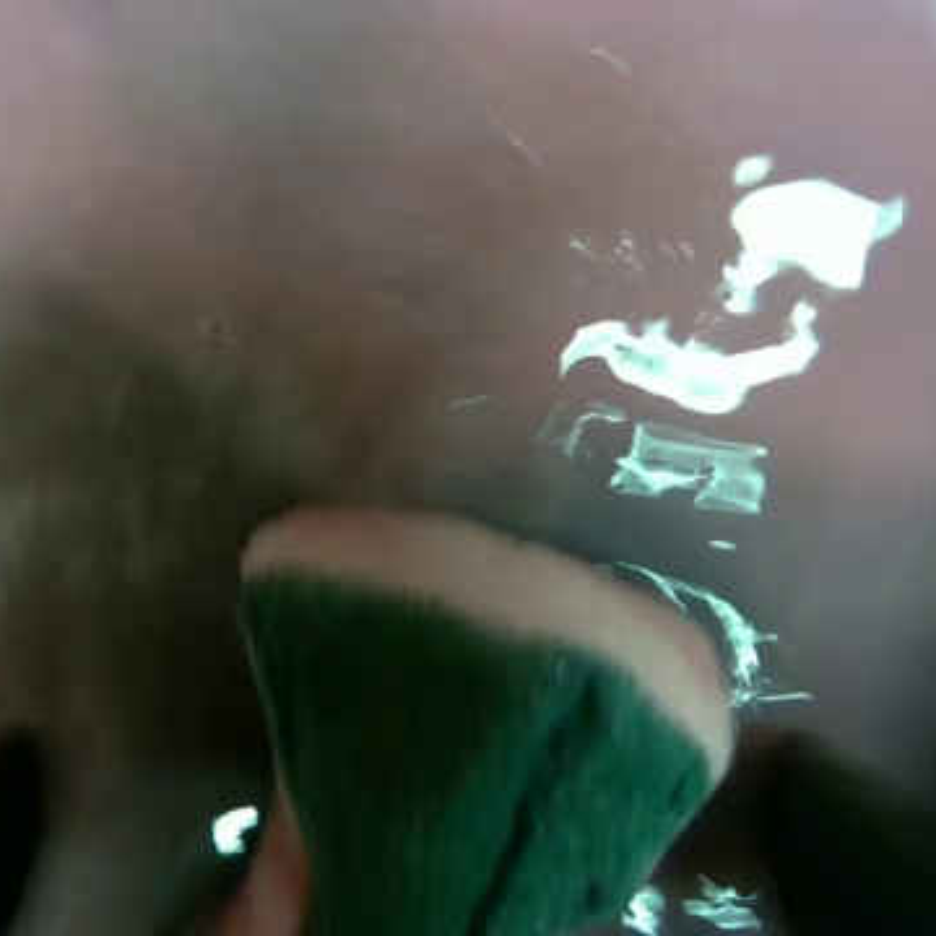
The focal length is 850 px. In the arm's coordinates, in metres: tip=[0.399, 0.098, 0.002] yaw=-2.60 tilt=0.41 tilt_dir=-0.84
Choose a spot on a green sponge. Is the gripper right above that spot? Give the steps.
Green sponge: at (497, 783)
Where the gripper would land: (395, 769)
Error right in the picture ≈ 0.011 m
Error up in the picture ≈ 0.006 m
Picture right, in the arm's axes = (cos(yaw), sin(yaw)) = (cos(-2.60), sin(-2.60)) = (-0.857, -0.516)
Picture up, in the arm's axes = (-sin(yaw), cos(yaw)) = (0.516, -0.857)
Move = error right * picture right + error up * picture up = 0.011 * (-0.857, -0.516) + 0.006 * (0.516, -0.857) = (-0.006, -0.011) m
Target = tip + move = (0.399, 0.098) + (-0.006, -0.011) = (0.393, 0.087) m
Length of the move = sqrt((-0.006)^2 + (-0.011)^2) = 0.013 m
Lined up (within 0.02 m)? 0.013 < 0.02, so yes
